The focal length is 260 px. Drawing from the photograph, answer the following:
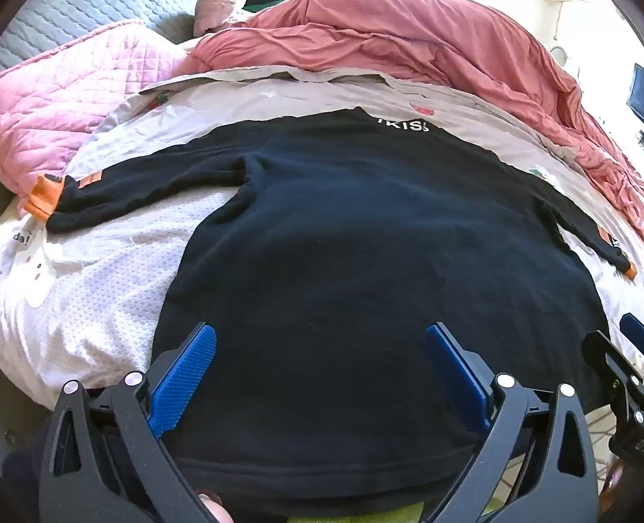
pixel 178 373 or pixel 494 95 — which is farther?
pixel 494 95

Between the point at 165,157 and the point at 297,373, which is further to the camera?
the point at 165,157

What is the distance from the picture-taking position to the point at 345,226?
197 millimetres

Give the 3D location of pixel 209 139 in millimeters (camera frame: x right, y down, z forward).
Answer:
(-152, -165, 299)

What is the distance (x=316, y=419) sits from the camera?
0.381 ft

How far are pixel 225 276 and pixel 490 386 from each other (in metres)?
0.149

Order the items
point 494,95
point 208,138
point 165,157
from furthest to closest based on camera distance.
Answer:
1. point 494,95
2. point 208,138
3. point 165,157

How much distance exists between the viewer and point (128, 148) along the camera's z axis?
0.975ft

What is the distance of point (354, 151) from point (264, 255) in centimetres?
19.6

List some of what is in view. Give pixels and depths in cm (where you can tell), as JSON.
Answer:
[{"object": "black sweater", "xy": [361, 248], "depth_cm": 18.5}, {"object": "pink quilted pillow", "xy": [68, 102]}, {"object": "bed", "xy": [89, 290]}, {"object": "orange cuff", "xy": [43, 198]}, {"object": "rumpled red duvet", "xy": [403, 44], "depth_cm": 47.0}]

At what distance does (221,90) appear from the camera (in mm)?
427

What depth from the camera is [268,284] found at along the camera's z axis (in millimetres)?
158

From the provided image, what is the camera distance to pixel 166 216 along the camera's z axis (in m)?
0.205

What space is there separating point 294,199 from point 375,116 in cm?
29.6

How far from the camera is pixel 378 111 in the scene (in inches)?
15.89

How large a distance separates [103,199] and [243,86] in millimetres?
399

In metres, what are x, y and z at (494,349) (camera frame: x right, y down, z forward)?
(0.121, 0.062, 0.143)

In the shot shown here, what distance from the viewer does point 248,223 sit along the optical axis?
0.182 meters
